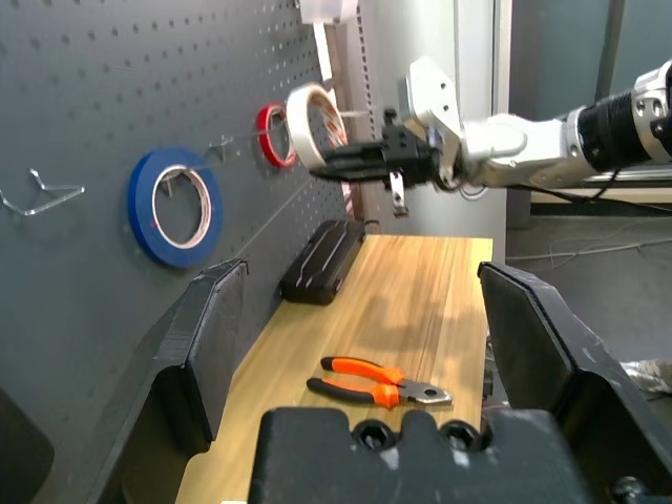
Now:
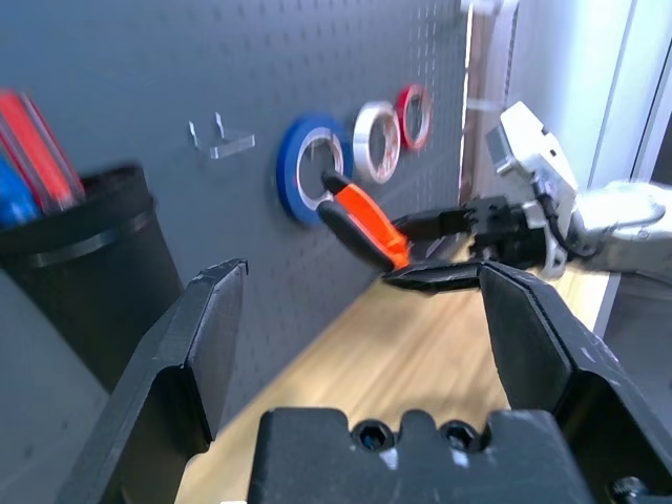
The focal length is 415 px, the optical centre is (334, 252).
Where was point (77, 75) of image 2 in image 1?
out of view
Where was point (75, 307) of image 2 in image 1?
out of view
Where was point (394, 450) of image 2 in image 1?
on the gripper
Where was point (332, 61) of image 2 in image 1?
[170, 89]
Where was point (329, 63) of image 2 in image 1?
[167, 91]
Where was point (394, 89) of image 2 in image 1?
[250, 113]
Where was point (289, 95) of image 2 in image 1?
[125, 131]
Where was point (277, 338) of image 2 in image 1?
hidden
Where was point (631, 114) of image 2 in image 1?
[480, 102]
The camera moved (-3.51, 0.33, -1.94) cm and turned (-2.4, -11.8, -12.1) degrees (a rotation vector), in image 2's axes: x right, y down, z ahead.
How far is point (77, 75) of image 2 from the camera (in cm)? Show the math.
In image 1: out of view, so can't triangulate
Depth by eye ≈ 25.4 cm
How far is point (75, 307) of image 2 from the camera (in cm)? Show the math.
In image 1: out of view, so can't triangulate
Depth by eye ≈ 19.6 cm
